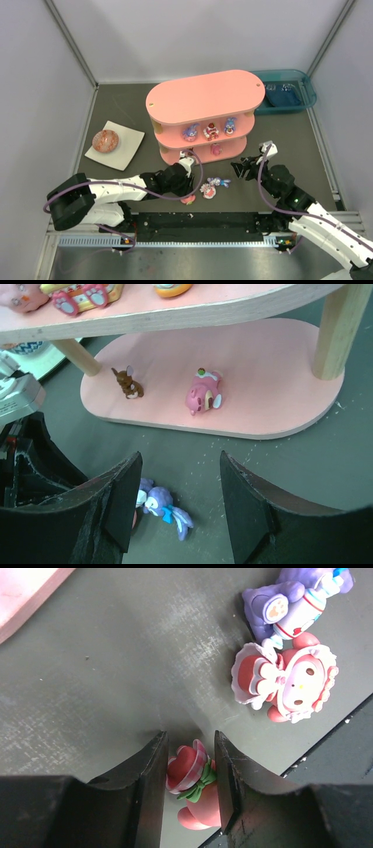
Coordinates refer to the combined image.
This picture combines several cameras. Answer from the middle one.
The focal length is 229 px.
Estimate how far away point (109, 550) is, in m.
0.085
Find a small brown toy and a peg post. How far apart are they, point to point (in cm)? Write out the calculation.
Small brown toy: at (129, 383), depth ≈ 31.7 cm
Peg post: at (335, 331), depth ≈ 19.4 cm
Gap across the image ≈ 20.8 cm
Depth gap = 31.7 - 19.4 = 12.3 cm
Distance = √(gap across the image² + depth gap²) = √(20.8² + 12.3²) = 24.2 cm
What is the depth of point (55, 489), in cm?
26.4
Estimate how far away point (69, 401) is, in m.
0.437
